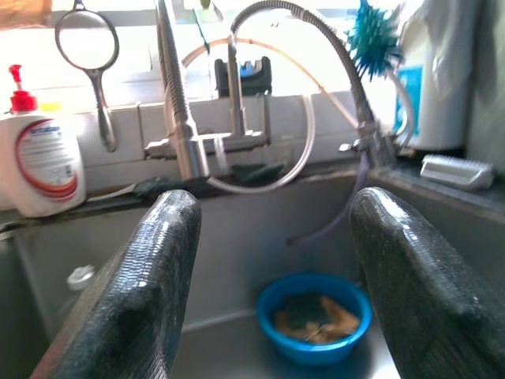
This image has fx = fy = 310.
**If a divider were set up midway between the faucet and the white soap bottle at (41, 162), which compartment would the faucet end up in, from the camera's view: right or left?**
right

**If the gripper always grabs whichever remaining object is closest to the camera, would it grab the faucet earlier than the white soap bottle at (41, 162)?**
yes

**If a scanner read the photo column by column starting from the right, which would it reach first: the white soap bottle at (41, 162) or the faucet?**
the faucet

